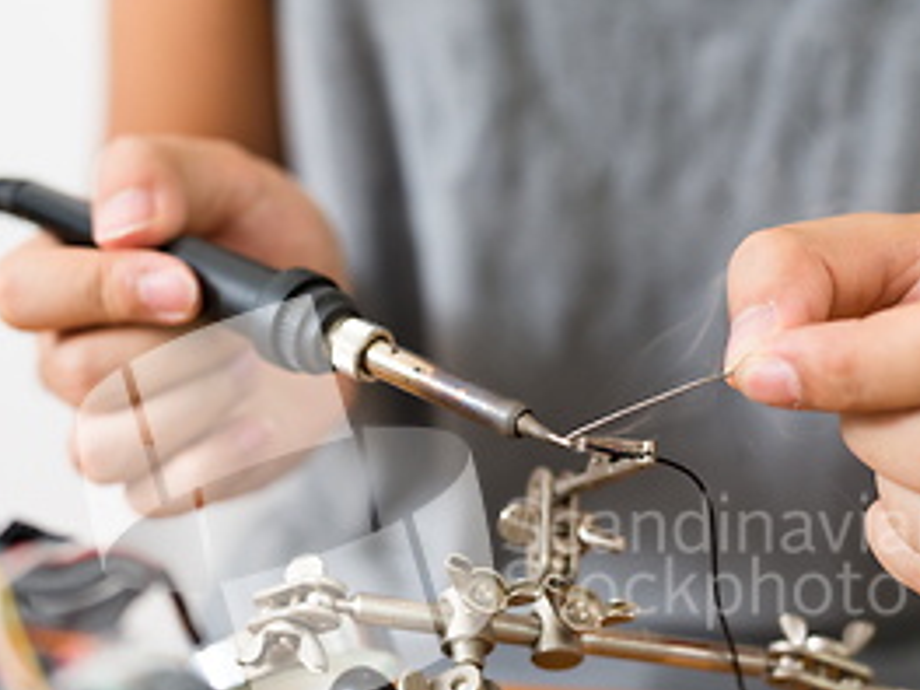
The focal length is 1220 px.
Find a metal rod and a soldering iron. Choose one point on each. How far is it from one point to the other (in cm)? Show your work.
Metal rod: at (592, 639), depth ≈ 27.6 cm
Soldering iron: at (281, 313), depth ≈ 28.8 cm
Difference in the image plane ≈ 10.5 cm
Depth difference = 28.8 - 27.6 = 1.2 cm
Straight-line distance = √(difference in the image plane² + depth difference²) = √(10.5² + 1.2²) = 10.6 cm
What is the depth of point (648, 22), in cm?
34.1
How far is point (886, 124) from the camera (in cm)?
30.9
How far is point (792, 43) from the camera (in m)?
0.323
